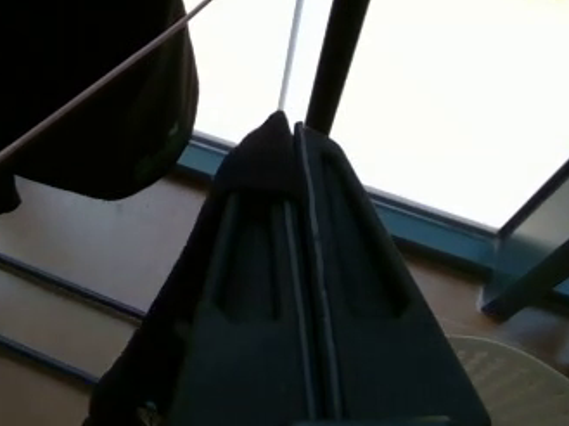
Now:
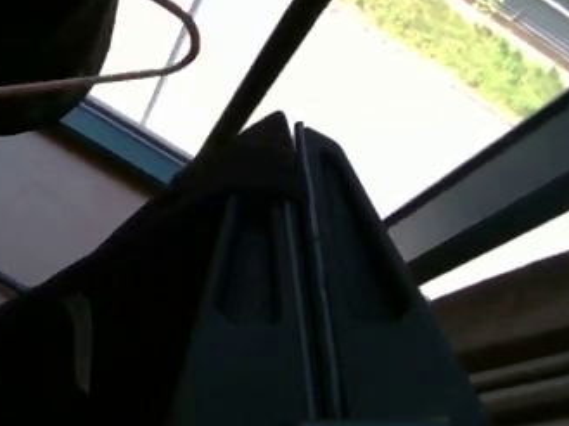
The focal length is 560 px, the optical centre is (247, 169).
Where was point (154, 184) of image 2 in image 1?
hidden
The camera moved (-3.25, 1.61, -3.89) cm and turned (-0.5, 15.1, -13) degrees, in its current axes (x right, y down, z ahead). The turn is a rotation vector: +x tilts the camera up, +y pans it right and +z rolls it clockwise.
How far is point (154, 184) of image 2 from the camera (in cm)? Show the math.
Match in image 1: hidden, so can't triangulate
Depth ≈ 136.8 cm
